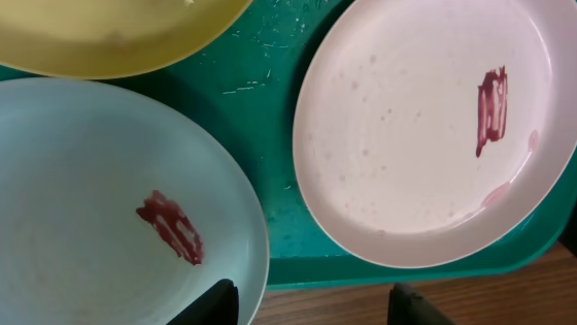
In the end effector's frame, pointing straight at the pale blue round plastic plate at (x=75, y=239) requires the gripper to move down.
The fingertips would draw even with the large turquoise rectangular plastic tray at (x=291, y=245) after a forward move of 11.3 cm.
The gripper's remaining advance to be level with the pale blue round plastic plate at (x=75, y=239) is 7.7 cm.
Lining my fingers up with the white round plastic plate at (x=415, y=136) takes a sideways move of 6.4 cm to the right.
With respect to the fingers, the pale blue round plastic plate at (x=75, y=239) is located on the left.
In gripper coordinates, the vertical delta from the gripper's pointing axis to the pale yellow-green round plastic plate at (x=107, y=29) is 6.6 cm up.
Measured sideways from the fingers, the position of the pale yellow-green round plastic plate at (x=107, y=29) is 9.5 cm to the left.
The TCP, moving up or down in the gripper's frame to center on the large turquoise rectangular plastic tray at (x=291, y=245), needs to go 6.8 cm down.
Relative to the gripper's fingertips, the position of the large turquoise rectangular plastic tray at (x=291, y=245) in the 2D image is higher.
